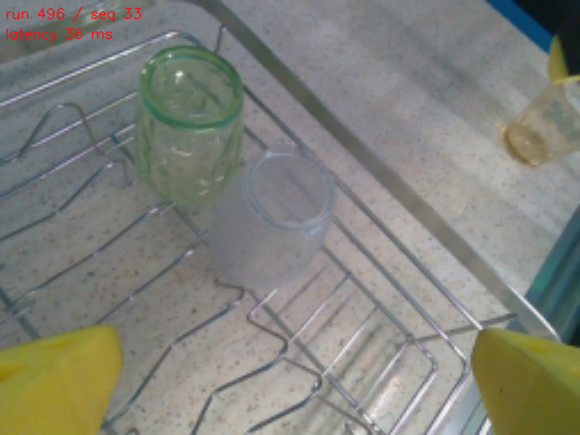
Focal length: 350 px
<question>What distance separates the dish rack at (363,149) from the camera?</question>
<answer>19.6 centimeters</answer>
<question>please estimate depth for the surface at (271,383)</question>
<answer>24.2 centimeters</answer>
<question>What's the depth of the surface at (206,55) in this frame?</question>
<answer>19.9 centimeters</answer>
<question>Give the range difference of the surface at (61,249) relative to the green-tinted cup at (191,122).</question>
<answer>6.0 centimeters</answer>
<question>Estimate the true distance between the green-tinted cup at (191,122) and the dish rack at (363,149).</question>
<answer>9.3 centimeters</answer>
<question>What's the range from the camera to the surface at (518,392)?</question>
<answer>7.5 centimeters</answer>
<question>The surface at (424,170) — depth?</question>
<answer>34.3 centimeters</answer>
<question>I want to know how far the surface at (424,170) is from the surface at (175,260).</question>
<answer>24.4 centimeters</answer>
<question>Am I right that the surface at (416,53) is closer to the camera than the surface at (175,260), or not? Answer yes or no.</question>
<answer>no</answer>
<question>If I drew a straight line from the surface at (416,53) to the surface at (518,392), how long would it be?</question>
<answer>41.0 centimeters</answer>
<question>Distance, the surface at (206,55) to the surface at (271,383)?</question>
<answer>21.4 centimeters</answer>
